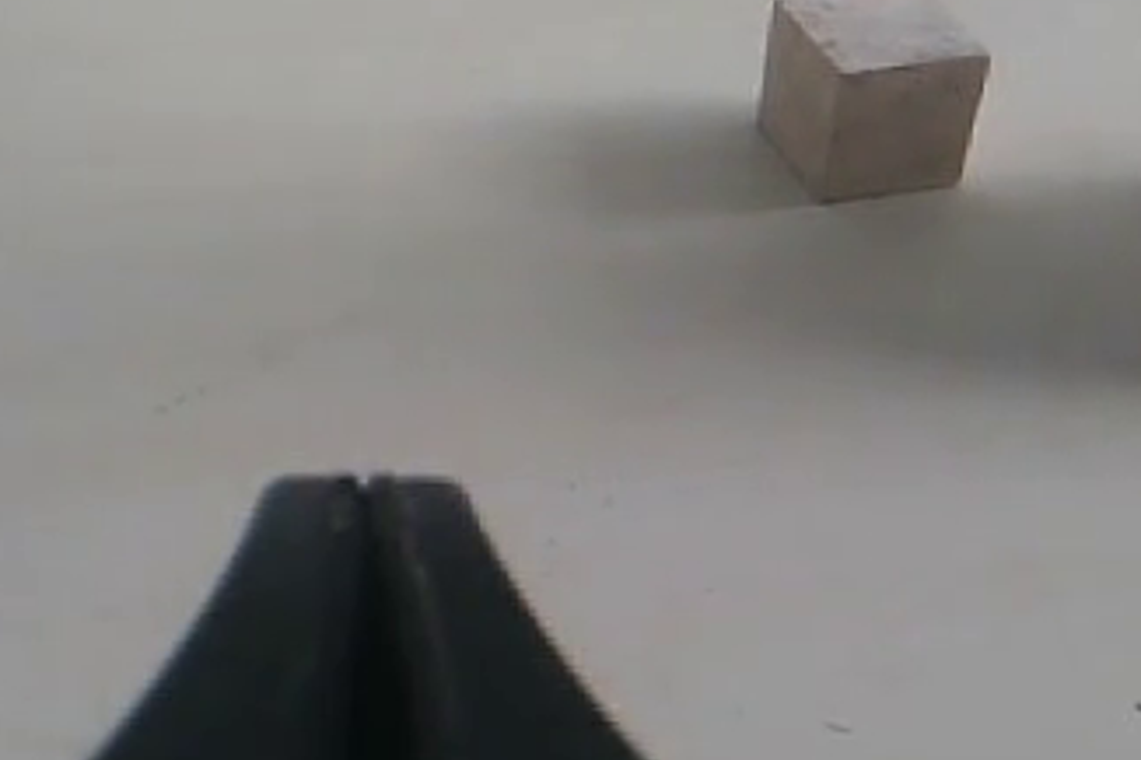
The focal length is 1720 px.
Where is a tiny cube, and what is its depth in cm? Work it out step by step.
Location: (873, 85)
Endpoints: (761, 91), (981, 91)
Size in the image = 981 - 761 = 220 px
Actual size: about 5.4 cm
Distance from the camera = focal length * actual size / size in the image = 1720 * 5.4 / 220 = 42.2 cm
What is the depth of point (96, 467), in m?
0.365
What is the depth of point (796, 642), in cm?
32.7
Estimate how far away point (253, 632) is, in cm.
9.3
